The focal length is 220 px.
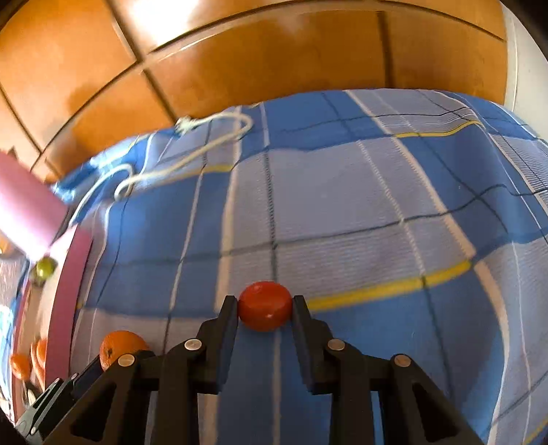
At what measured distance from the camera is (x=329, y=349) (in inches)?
2.79

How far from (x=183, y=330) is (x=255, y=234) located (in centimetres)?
8.8

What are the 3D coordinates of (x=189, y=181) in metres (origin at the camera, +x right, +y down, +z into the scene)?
(-0.092, -0.047, 0.231)

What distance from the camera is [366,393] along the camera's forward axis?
48mm

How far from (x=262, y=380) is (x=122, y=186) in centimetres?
25.0

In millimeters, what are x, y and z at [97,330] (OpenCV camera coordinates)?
(-162, 95, 140)

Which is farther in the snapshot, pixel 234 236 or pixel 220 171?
pixel 220 171

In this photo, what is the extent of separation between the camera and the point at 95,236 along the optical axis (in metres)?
0.225

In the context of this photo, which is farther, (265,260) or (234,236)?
(234,236)

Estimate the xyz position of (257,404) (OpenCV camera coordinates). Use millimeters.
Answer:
(-8, 96, 90)

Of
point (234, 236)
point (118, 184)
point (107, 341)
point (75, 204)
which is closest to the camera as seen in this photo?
point (107, 341)

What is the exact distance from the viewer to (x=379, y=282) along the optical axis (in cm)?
12.0

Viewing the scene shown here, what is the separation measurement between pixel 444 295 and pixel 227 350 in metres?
0.124

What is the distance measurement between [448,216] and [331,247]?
98 mm

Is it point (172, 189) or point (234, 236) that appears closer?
point (234, 236)

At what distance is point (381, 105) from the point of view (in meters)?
0.249

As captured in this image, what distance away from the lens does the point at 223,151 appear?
0.250 meters

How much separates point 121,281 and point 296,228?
6.58 inches

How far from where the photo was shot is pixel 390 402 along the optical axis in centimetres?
5.0

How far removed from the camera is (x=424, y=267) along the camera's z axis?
0.382ft

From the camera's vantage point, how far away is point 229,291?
0.143m

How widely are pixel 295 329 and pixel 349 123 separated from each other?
227mm

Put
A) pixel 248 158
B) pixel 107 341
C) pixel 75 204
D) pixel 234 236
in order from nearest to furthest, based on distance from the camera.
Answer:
1. pixel 107 341
2. pixel 234 236
3. pixel 248 158
4. pixel 75 204
